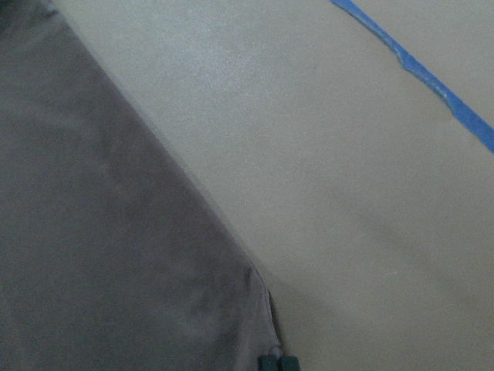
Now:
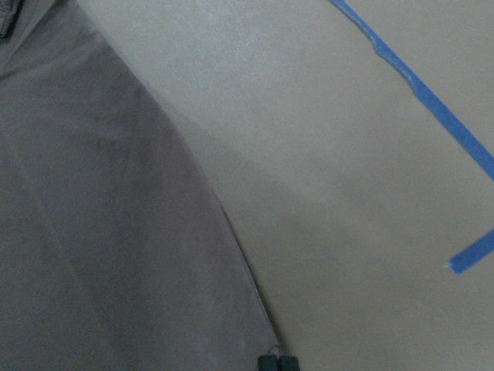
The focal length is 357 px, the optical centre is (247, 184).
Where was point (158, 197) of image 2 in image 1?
[142, 244]
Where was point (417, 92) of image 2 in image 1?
[456, 112]
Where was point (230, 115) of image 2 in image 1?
[231, 142]
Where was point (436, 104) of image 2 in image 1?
[480, 126]
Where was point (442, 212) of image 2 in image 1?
out of view
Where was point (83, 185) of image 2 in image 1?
[47, 231]
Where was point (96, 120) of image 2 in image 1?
[65, 150]
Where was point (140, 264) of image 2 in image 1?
[118, 334]
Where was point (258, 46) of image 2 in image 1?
[262, 61]
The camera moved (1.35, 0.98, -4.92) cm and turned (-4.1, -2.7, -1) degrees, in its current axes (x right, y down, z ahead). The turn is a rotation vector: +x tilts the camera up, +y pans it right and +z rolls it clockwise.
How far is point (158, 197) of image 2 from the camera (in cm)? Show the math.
In image 1: (142, 244)
Lens distortion: small
Without the rotation = (142, 244) rotated by (4.1, 2.7, 1) degrees = (160, 216)
Shift in y = 216 - 197 = 19 px
Pixels from centre = 216 - 184 = 32 px
Depth = (focal length * move down - pixels from centre * move ahead) / shift = (357 * 0.98 - 32 * (-4.92)) / 19 = (349.86 - (-157.44)) / 19 = 507.3 / 19 = 26.7 cm
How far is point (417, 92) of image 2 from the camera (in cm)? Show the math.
In image 1: (456, 112)
Lens distortion: small
Without the rotation = (456, 112) rotated by (4.1, 2.7, 1) degrees = (485, 86)
Shift in x = 485 - 417 = 68 px
Pixels from centre = 485 - 247 = 238 px
Depth = (focal length * move right - pixels from centre * move ahead) / shift = (357 * 1.35 - 238 * (-4.92)) / 68 = (481.95 - (-1170.96)) / 68 = 1652.91 / 68 = 24.3 cm
